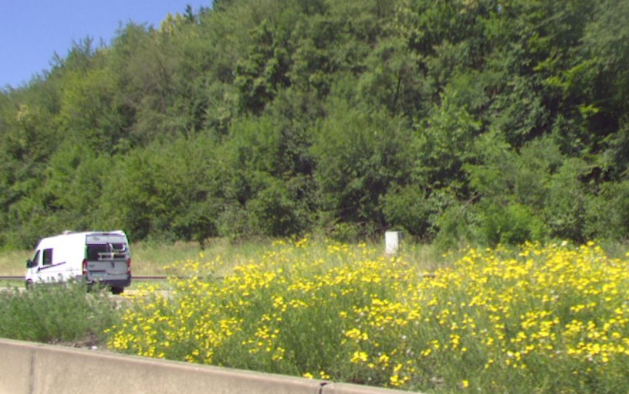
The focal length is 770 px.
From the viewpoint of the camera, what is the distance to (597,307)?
3507 mm

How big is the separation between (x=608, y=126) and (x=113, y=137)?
5378 cm

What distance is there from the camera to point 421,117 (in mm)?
46008

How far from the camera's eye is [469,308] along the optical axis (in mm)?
4535

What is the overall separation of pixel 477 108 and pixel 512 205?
28.7 ft

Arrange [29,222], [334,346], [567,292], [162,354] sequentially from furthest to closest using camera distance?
[29,222], [162,354], [334,346], [567,292]

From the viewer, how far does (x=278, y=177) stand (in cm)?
4759

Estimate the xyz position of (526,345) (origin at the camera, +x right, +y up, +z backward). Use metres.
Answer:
(1.06, -0.72, -3.75)

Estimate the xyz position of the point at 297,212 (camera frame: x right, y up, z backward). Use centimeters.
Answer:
(-97, -97, -4736)

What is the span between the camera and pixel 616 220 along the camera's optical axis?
31.5 metres

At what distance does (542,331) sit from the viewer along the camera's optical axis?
3.77m

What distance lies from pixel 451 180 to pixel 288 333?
3555 cm

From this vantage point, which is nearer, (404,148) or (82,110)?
(404,148)

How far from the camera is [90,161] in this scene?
65538 mm

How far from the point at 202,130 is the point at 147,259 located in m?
44.2

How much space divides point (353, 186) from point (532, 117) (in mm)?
9817

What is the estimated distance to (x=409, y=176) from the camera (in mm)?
40636

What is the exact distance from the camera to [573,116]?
1568 inches

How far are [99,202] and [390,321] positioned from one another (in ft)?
195

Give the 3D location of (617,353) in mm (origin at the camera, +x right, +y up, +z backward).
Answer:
(1271, -633, -3114)

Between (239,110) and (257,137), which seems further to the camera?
(239,110)

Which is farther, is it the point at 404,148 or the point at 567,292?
the point at 404,148

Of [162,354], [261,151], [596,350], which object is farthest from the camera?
[261,151]
